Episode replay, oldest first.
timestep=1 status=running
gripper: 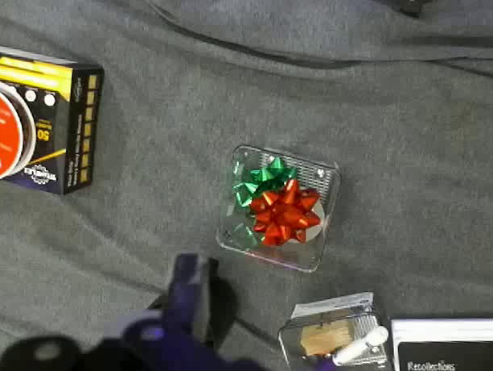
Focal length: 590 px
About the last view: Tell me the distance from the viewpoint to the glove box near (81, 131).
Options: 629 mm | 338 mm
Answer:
629 mm
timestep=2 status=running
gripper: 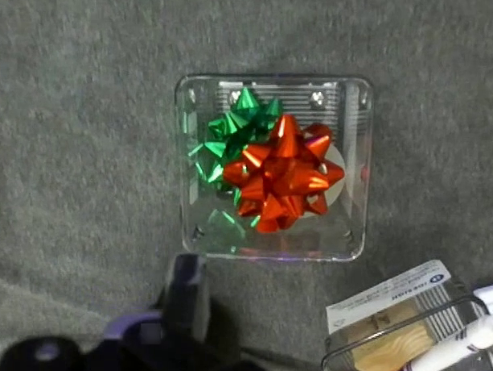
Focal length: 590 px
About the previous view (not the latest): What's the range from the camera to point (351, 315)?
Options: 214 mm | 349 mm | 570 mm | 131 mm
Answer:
570 mm
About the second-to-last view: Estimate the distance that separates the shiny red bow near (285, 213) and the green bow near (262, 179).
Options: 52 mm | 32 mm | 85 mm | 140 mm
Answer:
52 mm
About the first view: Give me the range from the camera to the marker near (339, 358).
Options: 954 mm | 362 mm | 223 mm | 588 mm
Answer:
588 mm
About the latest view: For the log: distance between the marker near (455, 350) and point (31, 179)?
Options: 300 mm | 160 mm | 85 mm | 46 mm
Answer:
300 mm
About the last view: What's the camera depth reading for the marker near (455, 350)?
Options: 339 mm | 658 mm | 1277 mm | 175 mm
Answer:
339 mm
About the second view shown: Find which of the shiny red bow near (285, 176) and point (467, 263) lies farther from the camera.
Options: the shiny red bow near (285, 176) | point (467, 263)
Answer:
point (467, 263)
